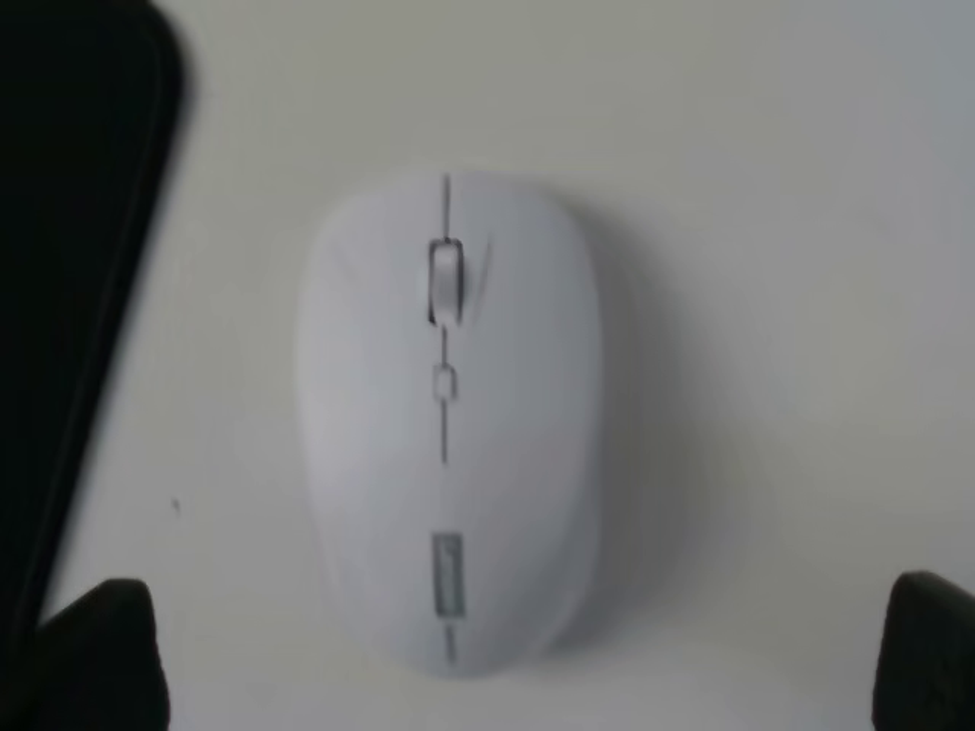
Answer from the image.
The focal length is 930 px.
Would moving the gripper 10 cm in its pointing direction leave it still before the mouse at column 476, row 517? no
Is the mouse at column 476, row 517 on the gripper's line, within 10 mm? no
